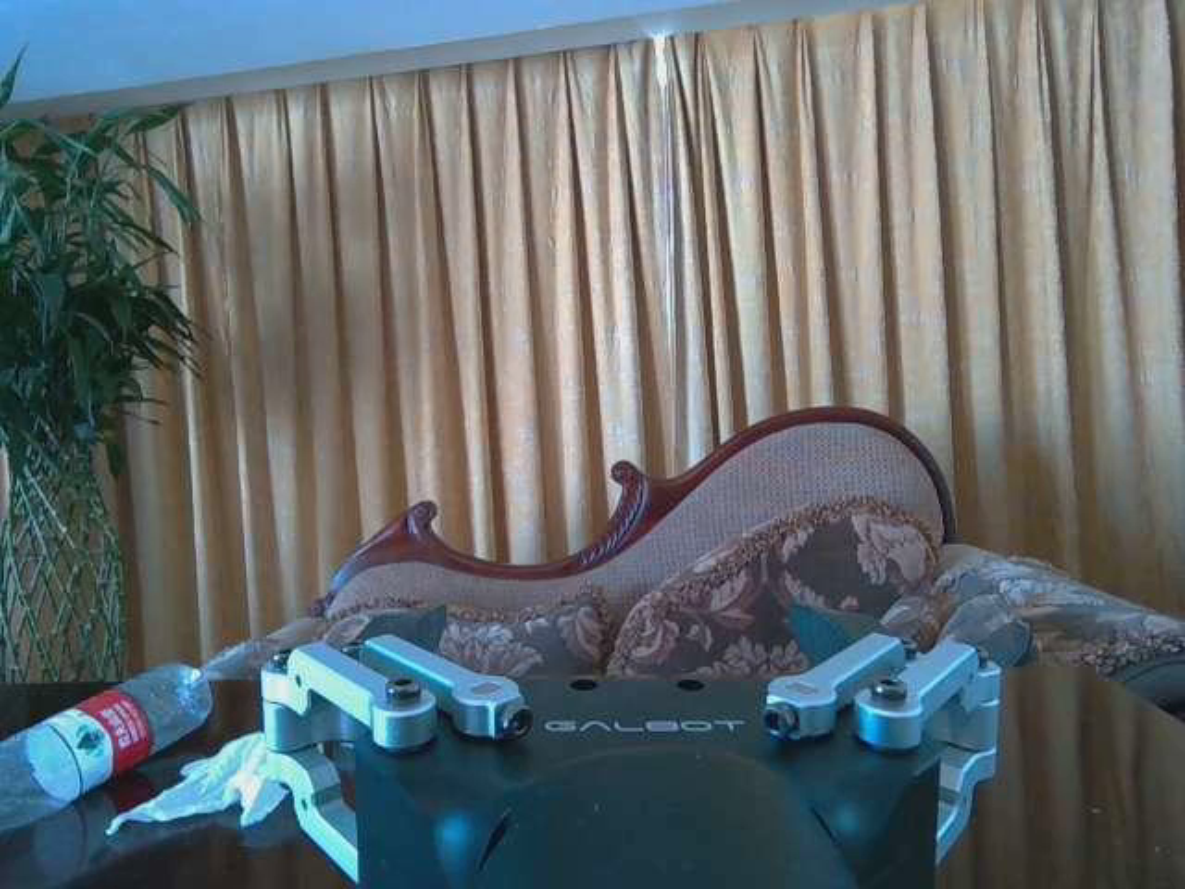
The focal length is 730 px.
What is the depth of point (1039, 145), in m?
2.276
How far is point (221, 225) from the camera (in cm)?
259.1
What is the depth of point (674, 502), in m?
1.904
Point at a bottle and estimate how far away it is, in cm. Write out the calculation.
Pixel: (97, 739)
Edges: (79, 705), (113, 775)
Size in pixels = sqrt((113 - 79)^2 + (775 - 705)^2) = 78 px
True size: about 5.9 cm
Depth = focal length * true size / size in pixels = 730 * 5.9 / 78 = 55.2 cm
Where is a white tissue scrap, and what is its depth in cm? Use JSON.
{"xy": [228, 778], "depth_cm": 52.2}
